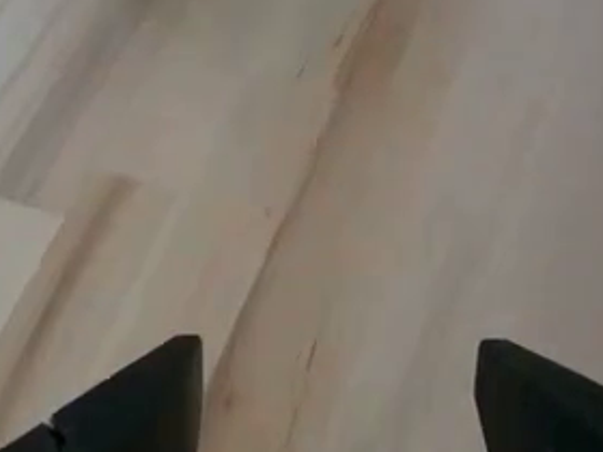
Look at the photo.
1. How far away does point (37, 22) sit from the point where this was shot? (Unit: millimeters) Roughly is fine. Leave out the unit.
360
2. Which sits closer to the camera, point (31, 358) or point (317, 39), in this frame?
point (31, 358)
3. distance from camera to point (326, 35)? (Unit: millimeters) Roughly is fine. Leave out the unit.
322
